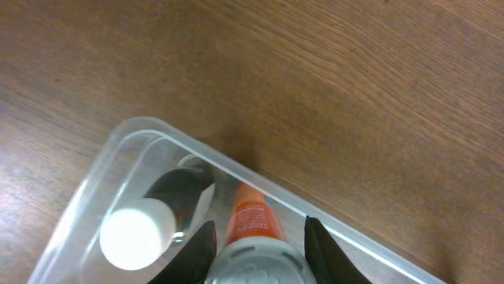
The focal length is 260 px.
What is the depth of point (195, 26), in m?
0.230
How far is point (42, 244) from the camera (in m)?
0.234
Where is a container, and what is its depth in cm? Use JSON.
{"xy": [158, 149], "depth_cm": 23.2}
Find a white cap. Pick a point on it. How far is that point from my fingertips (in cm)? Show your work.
Where the fingertips would meet: pixel (249, 235), depth: about 9.5 cm
White cap: pixel (137, 231), depth: about 11.6 cm
Ahead = object depth - fingertip depth = 11.6 - 9.5 = 2.1 cm
Right of the fingertips: about -5.1 cm
Down from the fingertips: about 0.6 cm
Total distance = sqrt(ahead^2 + right^2 + down^2) = sqrt(2.1^2 + (-5.1)^2 + 0.6^2) = 5.5 cm
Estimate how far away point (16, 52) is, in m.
0.232
